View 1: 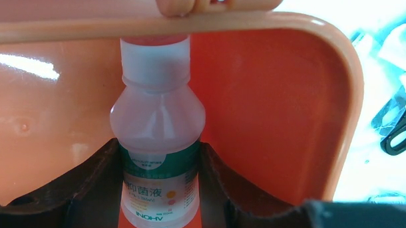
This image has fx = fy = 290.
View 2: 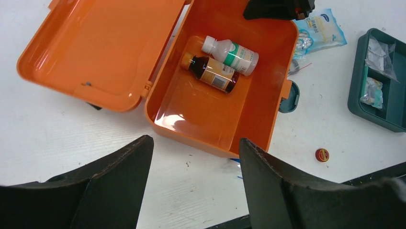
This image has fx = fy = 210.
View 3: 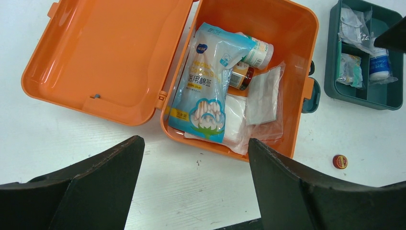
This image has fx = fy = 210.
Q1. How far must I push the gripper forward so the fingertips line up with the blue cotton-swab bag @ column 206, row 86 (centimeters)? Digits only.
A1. 14.6

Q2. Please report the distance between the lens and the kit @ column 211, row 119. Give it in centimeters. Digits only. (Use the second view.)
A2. 37.2

